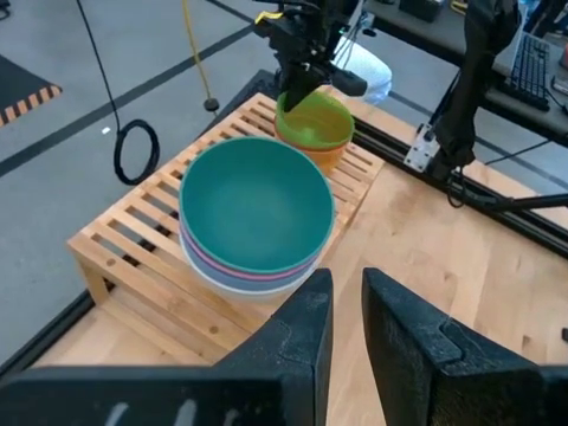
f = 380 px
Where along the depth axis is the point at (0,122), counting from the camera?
I'd say 187.0 centimeters.
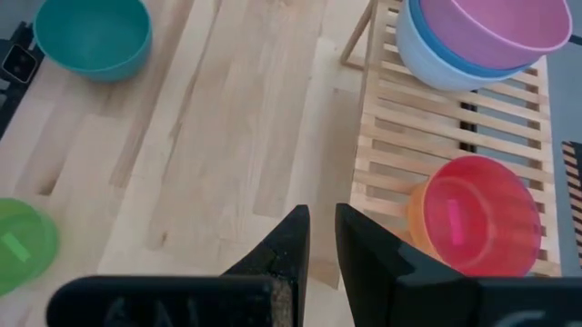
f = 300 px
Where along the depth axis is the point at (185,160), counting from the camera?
I'd say 45.5 centimeters.
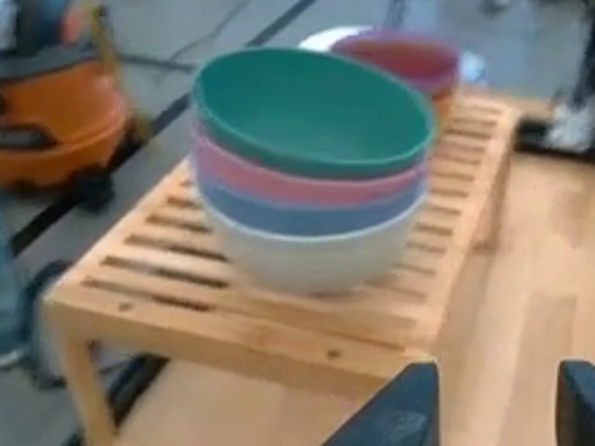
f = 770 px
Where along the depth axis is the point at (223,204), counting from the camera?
I'd say 46.0 centimeters.
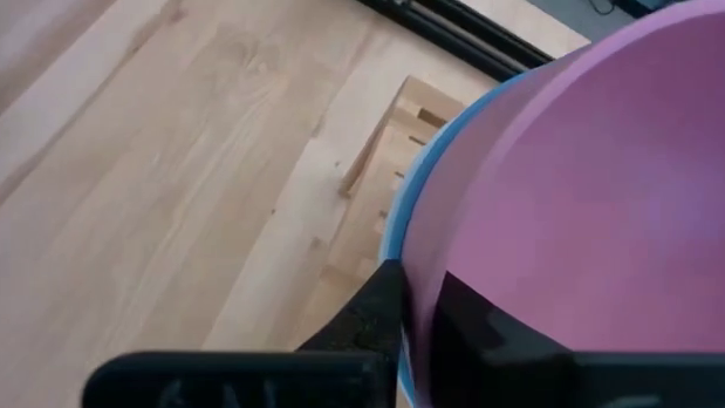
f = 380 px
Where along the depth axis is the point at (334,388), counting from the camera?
I'd say 3.5 centimeters.
